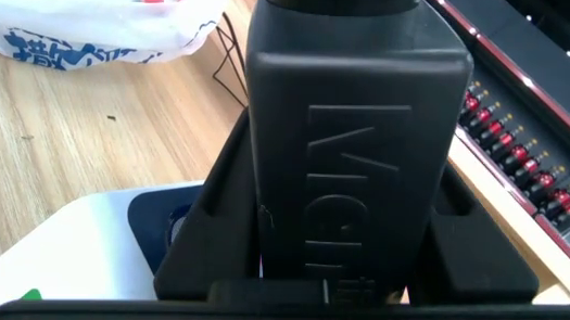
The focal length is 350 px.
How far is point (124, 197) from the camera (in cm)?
10.0
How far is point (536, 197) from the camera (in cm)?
167.6
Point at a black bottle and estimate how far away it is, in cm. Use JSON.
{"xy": [359, 60], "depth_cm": 5.5}
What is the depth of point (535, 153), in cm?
172.4
